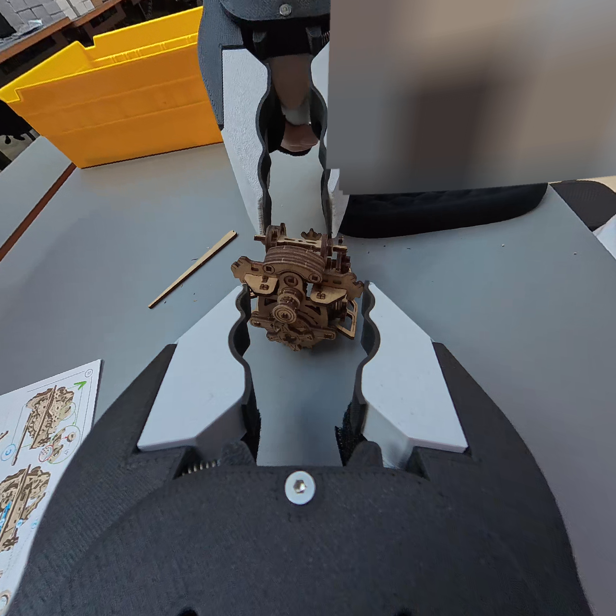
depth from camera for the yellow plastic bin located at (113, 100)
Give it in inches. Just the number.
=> 12.6
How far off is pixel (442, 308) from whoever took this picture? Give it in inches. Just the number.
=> 7.0
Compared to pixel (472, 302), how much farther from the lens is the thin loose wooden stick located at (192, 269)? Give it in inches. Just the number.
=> 2.4
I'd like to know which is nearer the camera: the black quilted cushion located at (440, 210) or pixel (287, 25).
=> pixel (287, 25)
